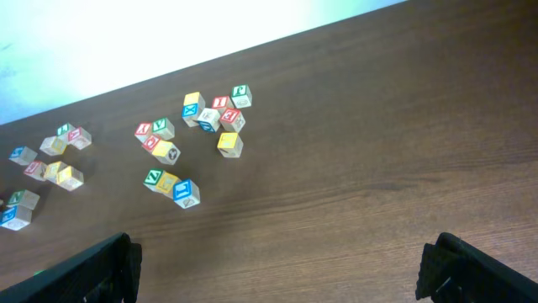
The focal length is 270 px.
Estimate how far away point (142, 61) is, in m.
0.643
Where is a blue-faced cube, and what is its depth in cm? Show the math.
Location: (186, 188)
Endpoints: (173, 198), (198, 189)
Apparent span = √((198 − 173)² + (198 − 189)²) = 27 px
Actual span ≈ 4.0 cm
Distance = focal length × actual span / apparent span = 270 × 4.0 / 27 = 40.0 cm
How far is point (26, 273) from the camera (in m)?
0.446
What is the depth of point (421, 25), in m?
0.536
